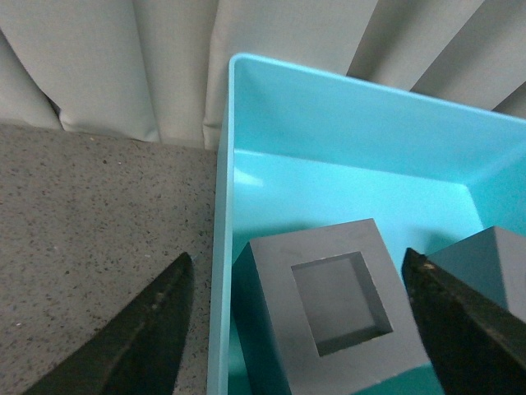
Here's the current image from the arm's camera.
Input: how far do my fingers have to go to hit the square-recess cube at <320, 304>, each way
Options: 2cm to the right / 7cm down / 5cm forward | 2cm to the left / 7cm down / 5cm forward | 2cm to the right / 7cm up / 5cm forward | 2cm to the left / 7cm up / 5cm forward
Output: 2cm to the right / 7cm down / 5cm forward
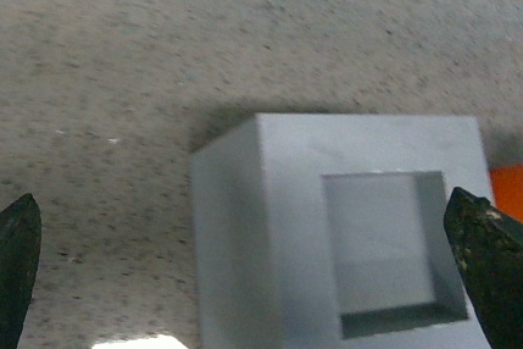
Input: how far do my fingers have to go to hit the square-recess cube, each way
Options: 3cm to the left / 5cm up / 2cm forward | 3cm to the right / 5cm down / 2cm forward | 3cm to the right / 5cm up / 2cm forward | 3cm to the left / 5cm down / 2cm forward
Output: 3cm to the right / 5cm down / 2cm forward
